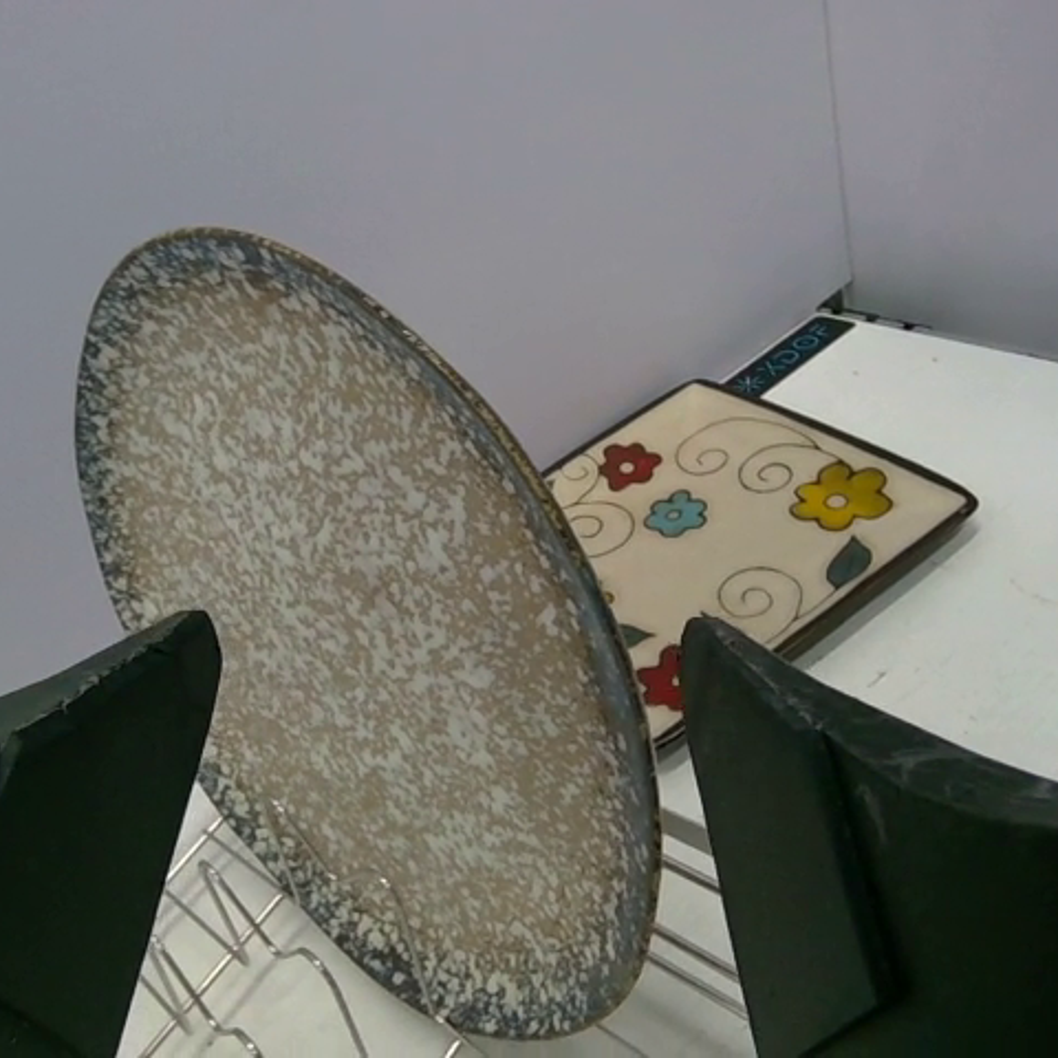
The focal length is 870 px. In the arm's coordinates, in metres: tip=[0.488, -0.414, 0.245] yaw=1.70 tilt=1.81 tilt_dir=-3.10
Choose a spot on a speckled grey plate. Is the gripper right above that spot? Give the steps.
Speckled grey plate: at (298, 474)
Going straight down, the gripper lands at: (616, 984)
Error right in the image ~ -0.058 m
Error up in the image ~ 0.112 m
Image right, in the arm's axes = (cos(yaw), sin(yaw)) = (cos(1.70), sin(1.70)) = (-0.129, 0.992)
Image up, in the arm's axes = (-sin(yaw), cos(yaw)) = (-0.992, -0.129)
Move = error right * image right + error up * image up = -0.058 * (-0.129, 0.992) + 0.112 * (-0.992, -0.129) = (-0.104, -0.072) m
Goal = tip + move = (0.488, -0.414) + (-0.104, -0.072) = (0.384, -0.486) m
Distance to move = sqrt((-0.104)**2 + (-0.072)**2) = 0.126 m
Lined up (within 0.02 m)? 0.126 >= 0.02, so no
